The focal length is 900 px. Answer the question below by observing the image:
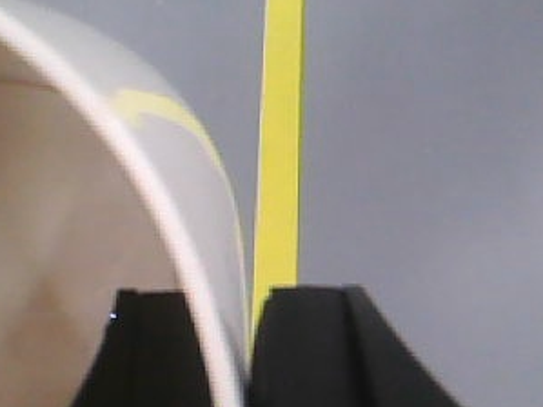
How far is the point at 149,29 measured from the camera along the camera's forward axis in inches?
51.50

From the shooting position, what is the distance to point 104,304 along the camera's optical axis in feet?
0.65

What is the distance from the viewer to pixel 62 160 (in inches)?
7.74

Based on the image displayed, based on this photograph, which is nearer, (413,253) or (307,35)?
(413,253)

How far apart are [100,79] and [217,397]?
0.168 feet

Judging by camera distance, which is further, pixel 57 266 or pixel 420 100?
pixel 420 100

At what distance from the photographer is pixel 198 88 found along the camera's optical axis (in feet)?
4.13

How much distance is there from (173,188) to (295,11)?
1.25m

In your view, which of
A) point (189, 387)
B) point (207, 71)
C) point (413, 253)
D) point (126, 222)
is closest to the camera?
point (189, 387)

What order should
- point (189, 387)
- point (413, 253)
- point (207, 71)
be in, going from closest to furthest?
point (189, 387) < point (413, 253) < point (207, 71)

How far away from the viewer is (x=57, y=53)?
0.12 metres

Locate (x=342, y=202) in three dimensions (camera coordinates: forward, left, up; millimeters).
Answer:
(1180, -92, 2)

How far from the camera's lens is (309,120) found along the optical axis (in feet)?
4.06

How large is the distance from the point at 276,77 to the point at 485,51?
1.001ft

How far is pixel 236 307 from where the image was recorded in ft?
0.39

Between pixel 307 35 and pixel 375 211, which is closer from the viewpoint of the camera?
pixel 375 211

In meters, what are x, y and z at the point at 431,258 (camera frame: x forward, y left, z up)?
(1.143, -0.199, -0.068)

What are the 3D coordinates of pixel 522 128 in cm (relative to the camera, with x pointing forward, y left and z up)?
(123.7, -34.1, 10.4)

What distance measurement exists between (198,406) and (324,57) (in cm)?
121.5

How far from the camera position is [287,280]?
1096 millimetres

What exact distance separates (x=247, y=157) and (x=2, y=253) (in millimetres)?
1009

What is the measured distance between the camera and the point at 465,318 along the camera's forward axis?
43.61 inches
